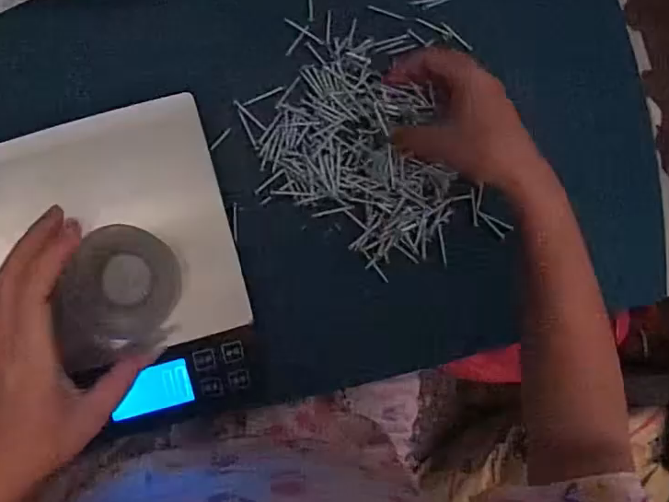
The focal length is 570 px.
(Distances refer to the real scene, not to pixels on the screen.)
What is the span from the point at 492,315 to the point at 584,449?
5.97 inches

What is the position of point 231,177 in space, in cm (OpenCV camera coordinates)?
(-7.2, -5.3, 39.7)

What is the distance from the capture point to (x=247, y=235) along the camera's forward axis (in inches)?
16.02

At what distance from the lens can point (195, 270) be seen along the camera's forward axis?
1.131 feet

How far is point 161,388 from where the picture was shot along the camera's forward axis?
362 mm

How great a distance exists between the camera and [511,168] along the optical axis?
0.36 m

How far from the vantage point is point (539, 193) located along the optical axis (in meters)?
0.35

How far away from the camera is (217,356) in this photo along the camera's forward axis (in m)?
0.38

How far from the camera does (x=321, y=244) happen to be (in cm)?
41.7

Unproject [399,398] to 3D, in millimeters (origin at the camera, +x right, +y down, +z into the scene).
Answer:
(63, 132, 507)

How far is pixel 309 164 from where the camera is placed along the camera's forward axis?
410mm

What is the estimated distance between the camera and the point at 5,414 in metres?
0.25

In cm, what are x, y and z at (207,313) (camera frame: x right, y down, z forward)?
(-7.9, 4.0, 34.9)
